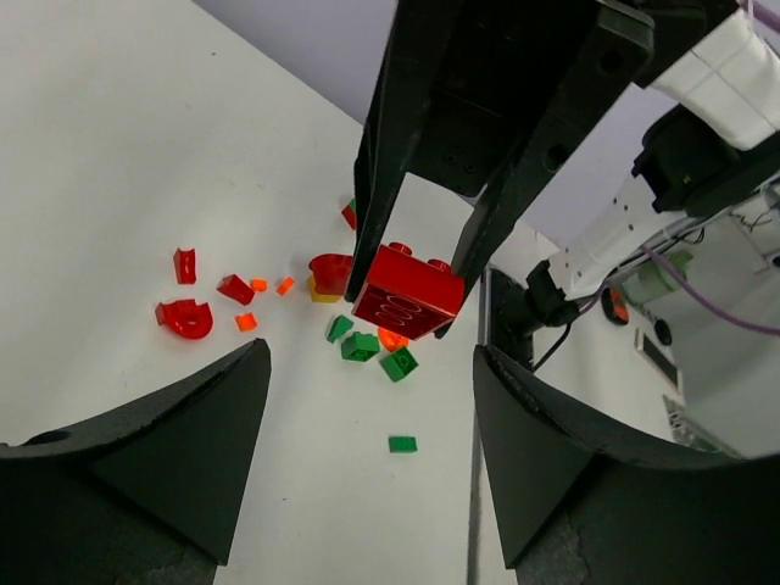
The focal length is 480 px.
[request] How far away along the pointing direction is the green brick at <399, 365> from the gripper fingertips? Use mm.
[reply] 214 mm
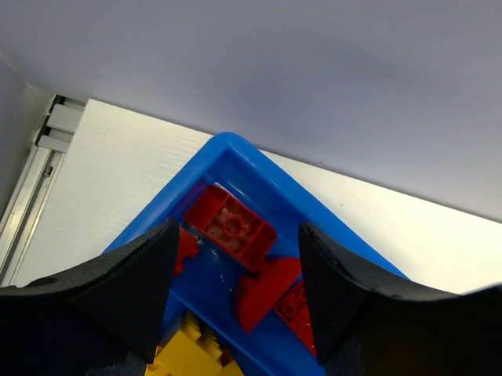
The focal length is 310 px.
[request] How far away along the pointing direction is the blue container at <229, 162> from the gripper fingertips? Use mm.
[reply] 52 mm
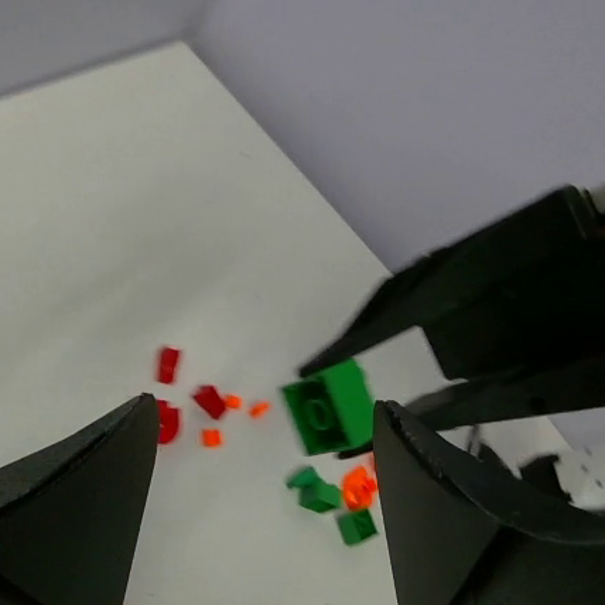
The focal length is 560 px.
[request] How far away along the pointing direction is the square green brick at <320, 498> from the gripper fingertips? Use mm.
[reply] 149 mm
